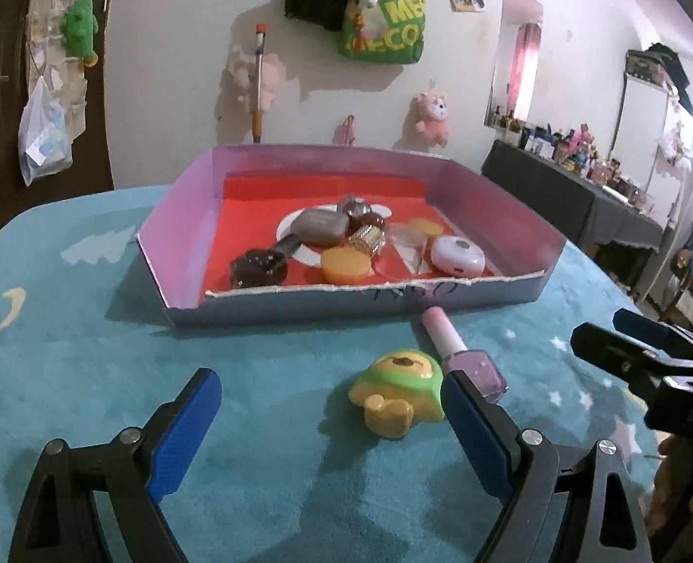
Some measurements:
Input: What distance is the dark polish bottle located at x=258, y=267 from the camera at?
Output: 19.4 centimeters
Input: camera to the dark cluttered table located at x=577, y=189 distance pls
Output: 87.4 centimeters
Input: How far from the camera would you say the purple box located at x=332, y=299 is?
Output: 17.0 centimeters
Input: Which one is deeper in the image, the green hood located at x=400, y=399 or the white round case located at x=459, y=257?
Output: the white round case
Input: What's the depth to the spot at x=561, y=344?
Output: 20.5 centimeters
Input: Give me the range from the camera to the pink nail polish bottle located at x=459, y=353.
Output: 16.4 centimeters
Input: In this photo, does the spot at x=298, y=248 lie less than 16 centimeters from the point the shot was taken from? (Y/N)
Output: N
